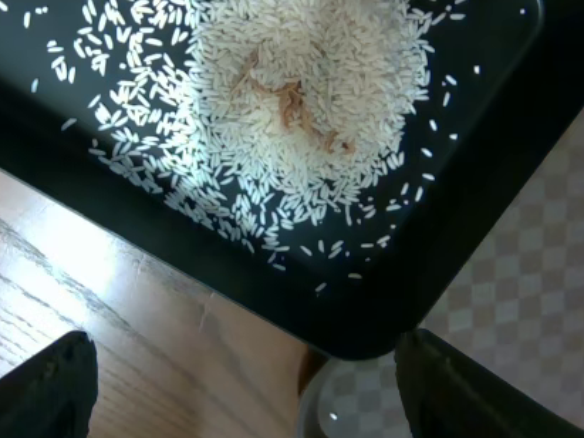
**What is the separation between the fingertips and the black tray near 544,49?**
19.5 cm

